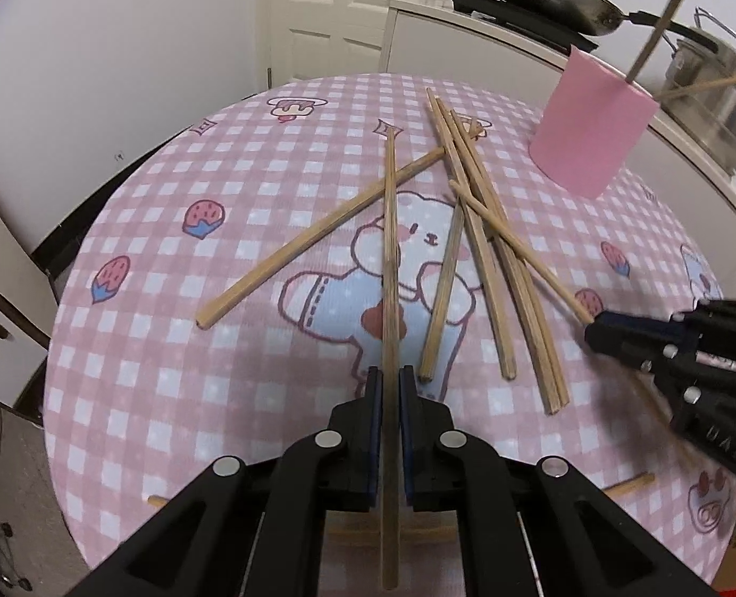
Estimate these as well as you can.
Input: What depth would a depth sensor at the camera report for the spot at (540, 434)?
Output: 123mm
Input: By what amount is the spot at (323, 44) deeper than the spot at (583, 135)?
Output: 850mm
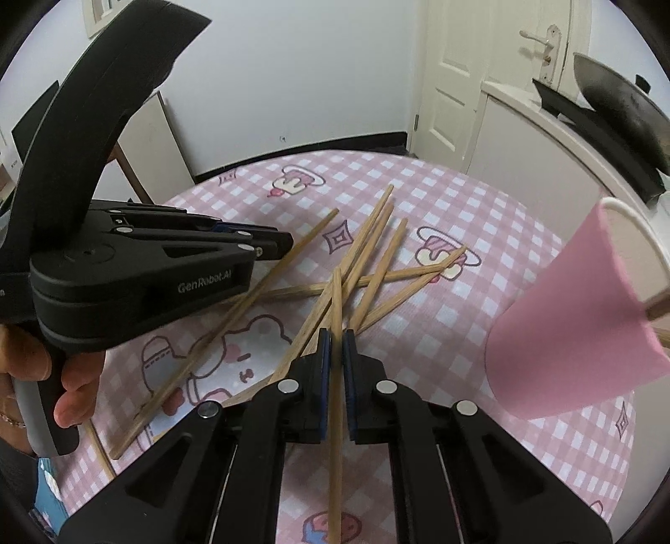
Input: What depth would a depth sensor at the camera report for the spot at (359, 102)?
Output: 1264mm
Input: By what amount is the spot at (377, 247) deeper than the spot at (230, 293)?
Output: 90mm
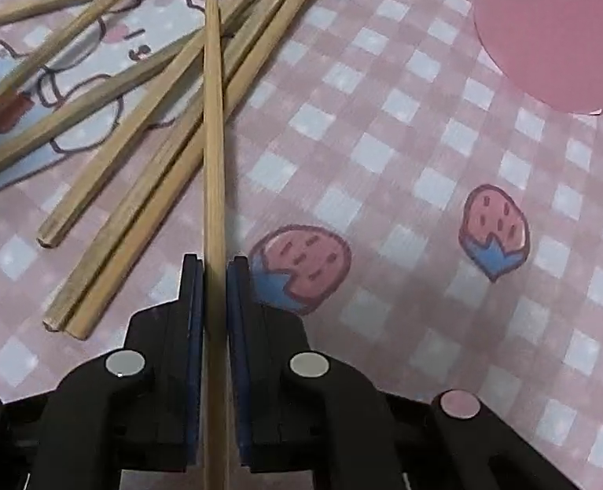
Input: What depth would a depth sensor at the camera report for the spot at (299, 477)?
Output: 120mm
Input: By what amount is the spot at (177, 18) deeper than the spot at (545, 443)?
Output: 53mm
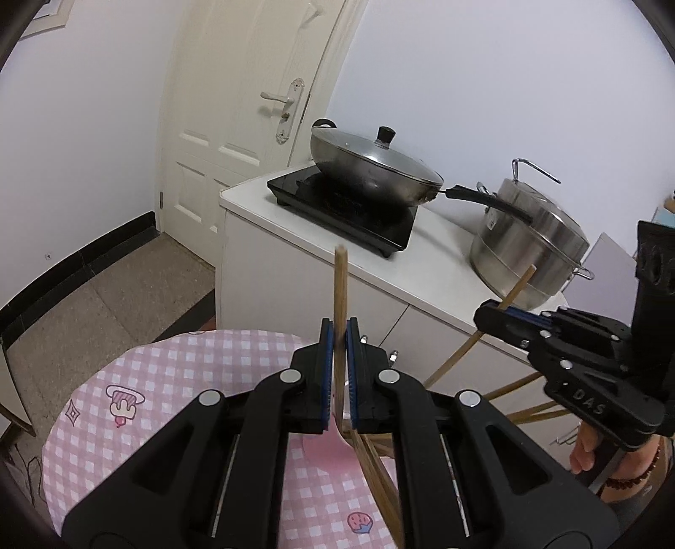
Input: What depth would a depth sensor at the camera report for the spot at (502, 78)?
Output: 520mm
Input: By what amount is the spot at (247, 302) deeper than the spot at (388, 269)?
Output: 116mm
